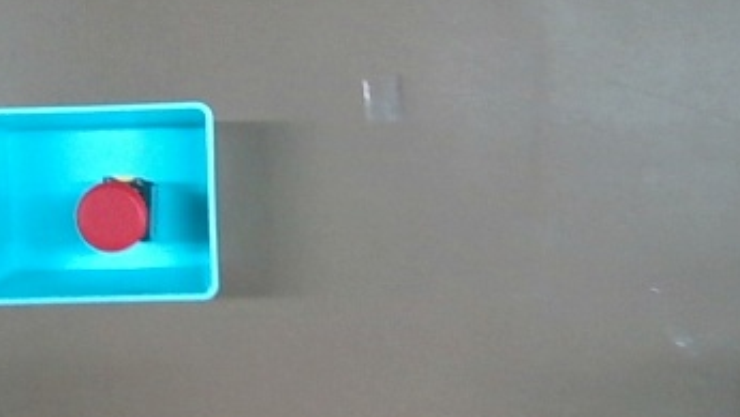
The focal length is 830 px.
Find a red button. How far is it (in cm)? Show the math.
Location: (112, 210)
Edges: (113, 180), (113, 251)
Size in the image = 251 - 180 = 71 px
True size ≈ 3.8 cm
Depth = focal length * true size / size in the image = 830 * 3.8 / 71 = 44.4 cm
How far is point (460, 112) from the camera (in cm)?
51.6
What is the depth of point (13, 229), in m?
0.521
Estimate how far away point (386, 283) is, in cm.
52.5
